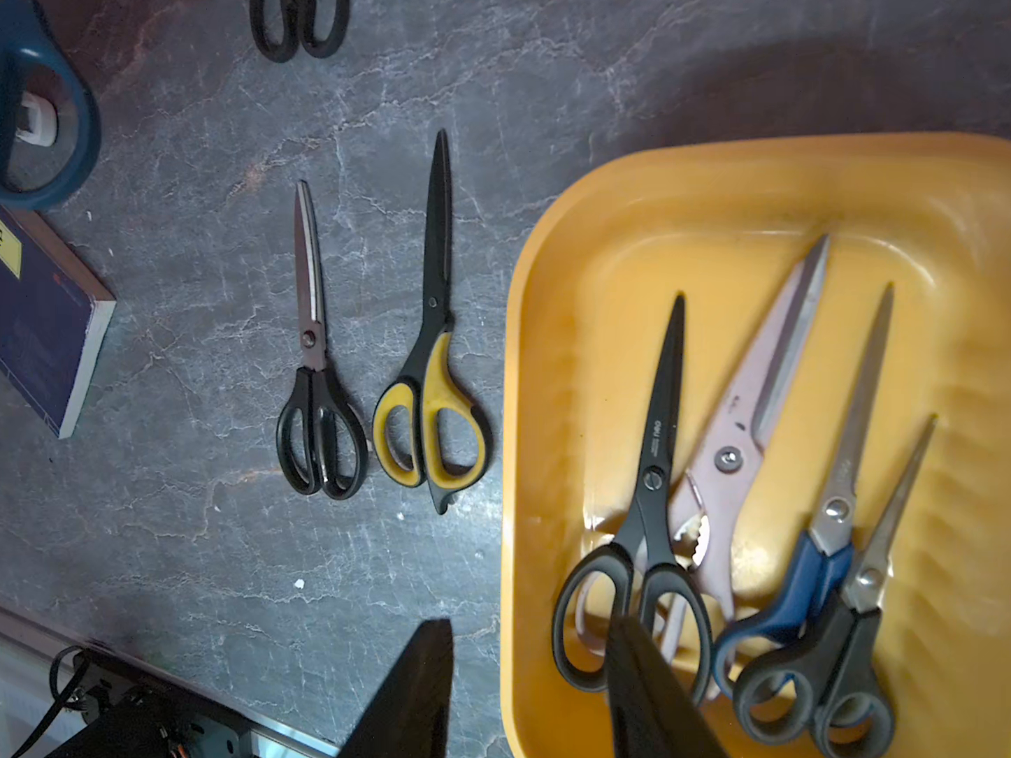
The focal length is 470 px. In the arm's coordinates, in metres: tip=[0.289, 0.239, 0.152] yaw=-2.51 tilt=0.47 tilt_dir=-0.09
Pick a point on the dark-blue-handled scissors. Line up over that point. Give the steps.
Dark-blue-handled scissors: pixel (644, 532)
Going straight down, the gripper lands at: (631, 450)
Offset right in the picture ≈ 0.009 m
Offset up in the picture ≈ -0.031 m
Picture right, in the arm's axes = (cos(yaw), sin(yaw)) = (cos(-2.51), sin(-2.51)) = (-0.807, -0.590)
Picture up, in the arm's axes = (-sin(yaw), cos(yaw)) = (0.590, -0.807)
Move = offset right × picture right + offset up × picture up = 0.009 × (-0.807, -0.590) + (-0.031) × (0.590, -0.807) = (-0.026, 0.020) m
New position = tip + move = (0.289, 0.239) + (-0.026, 0.020) = (0.263, 0.259) m
Distance to move = √((-0.026)² + 0.020²) = 0.033 m
Lined up already (within 0.02 m)? 0.033 ≥ 0.02, so no
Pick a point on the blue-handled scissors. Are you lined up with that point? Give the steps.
Blue-handled scissors: pixel (821, 558)
Going straight down, the gripper lands at: (631, 450)
Offset right in the picture ≈ 0.080 m
Offset up in the picture ≈ -0.034 m
Picture right, in the arm's axes = (cos(yaw), sin(yaw)) = (cos(-2.51), sin(-2.51)) = (-0.807, -0.590)
Picture up, in the arm's axes = (-sin(yaw), cos(yaw)) = (0.590, -0.807)
Move = offset right × picture right + offset up × picture up = 0.080 × (-0.807, -0.590) + (-0.034) × (0.590, -0.807) = (-0.085, -0.020) m
New position = tip + move = (0.289, 0.239) + (-0.085, -0.020) = (0.204, 0.219) m
Distance to move = √((-0.085)² + (-0.020)²) = 0.087 m
Lined up (within 0.02 m)? 0.087 ≥ 0.02, so no
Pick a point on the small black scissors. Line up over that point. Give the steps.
Small black scissors: pixel (281, 52)
Going straight down, the gripper lands at: (631, 450)
Offset right in the picture ≈ -0.188 m
Offset up in the picture ≈ 0.187 m
Picture right, in the arm's axes = (cos(yaw), sin(yaw)) = (cos(-2.51), sin(-2.51)) = (-0.807, -0.590)
Picture up, in the arm's axes = (-sin(yaw), cos(yaw)) = (0.590, -0.807)
Move = offset right × picture right + offset up × picture up = -0.188 × (-0.807, -0.590) + 0.187 × (0.590, -0.807) = (0.262, -0.040) m
New position = tip + move = (0.289, 0.239) + (0.262, -0.040) = (0.551, 0.199) m
Distance to move = √(0.262² + (-0.040)²) = 0.265 m
Lined up already (within 0.02 m)? 0.265 ≥ 0.02, so no
